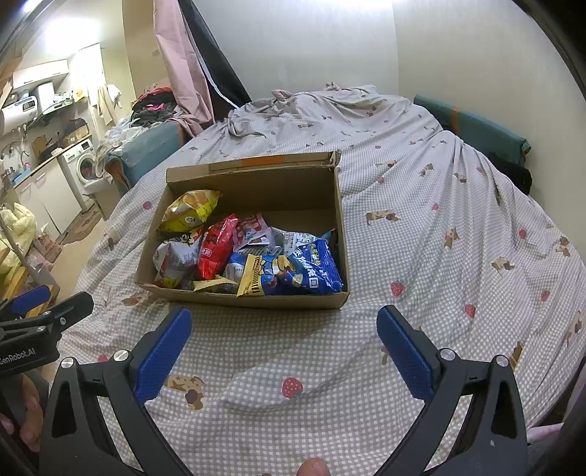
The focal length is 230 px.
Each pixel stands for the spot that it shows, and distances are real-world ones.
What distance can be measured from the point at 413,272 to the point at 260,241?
0.24 meters

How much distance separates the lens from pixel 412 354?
0.07 meters

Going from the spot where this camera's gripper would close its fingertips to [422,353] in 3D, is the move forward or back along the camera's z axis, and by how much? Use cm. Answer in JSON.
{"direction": "back", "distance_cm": 6.4}

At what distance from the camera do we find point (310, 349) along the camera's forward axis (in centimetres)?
25.7

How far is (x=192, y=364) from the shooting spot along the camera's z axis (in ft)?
0.82

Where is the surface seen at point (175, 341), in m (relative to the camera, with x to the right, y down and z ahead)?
(-0.049, 0.045, 0.088)

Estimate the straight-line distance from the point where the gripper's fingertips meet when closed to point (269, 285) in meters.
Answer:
0.11

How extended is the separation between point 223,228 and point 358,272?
0.710 feet

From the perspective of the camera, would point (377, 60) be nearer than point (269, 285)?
No

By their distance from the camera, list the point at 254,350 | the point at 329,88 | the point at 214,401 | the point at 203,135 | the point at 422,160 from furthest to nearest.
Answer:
the point at 329,88 > the point at 203,135 > the point at 422,160 > the point at 254,350 > the point at 214,401

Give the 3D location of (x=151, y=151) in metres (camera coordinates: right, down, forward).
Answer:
(-0.438, -0.304, 0.611)

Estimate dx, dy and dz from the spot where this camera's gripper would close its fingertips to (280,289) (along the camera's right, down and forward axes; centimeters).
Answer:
(-0.5, 1.4, 11.7)

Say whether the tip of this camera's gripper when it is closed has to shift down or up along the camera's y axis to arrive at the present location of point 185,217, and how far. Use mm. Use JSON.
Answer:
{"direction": "up", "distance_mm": 74}

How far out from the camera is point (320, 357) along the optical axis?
0.25 metres

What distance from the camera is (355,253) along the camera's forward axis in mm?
373

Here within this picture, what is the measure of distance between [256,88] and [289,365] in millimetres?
1689

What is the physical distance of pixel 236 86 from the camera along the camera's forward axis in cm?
116.7

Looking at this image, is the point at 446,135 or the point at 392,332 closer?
the point at 392,332

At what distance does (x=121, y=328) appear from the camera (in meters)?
0.28

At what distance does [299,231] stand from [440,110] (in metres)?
1.29

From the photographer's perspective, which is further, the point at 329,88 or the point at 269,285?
the point at 329,88

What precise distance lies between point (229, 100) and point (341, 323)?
4.590 ft

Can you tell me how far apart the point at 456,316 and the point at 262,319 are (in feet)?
0.91

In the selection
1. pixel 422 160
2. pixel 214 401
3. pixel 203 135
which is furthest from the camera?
pixel 203 135

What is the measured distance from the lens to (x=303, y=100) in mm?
1080

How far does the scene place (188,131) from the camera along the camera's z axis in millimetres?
882

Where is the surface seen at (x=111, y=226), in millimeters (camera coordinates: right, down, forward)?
(-435, -43, 448)
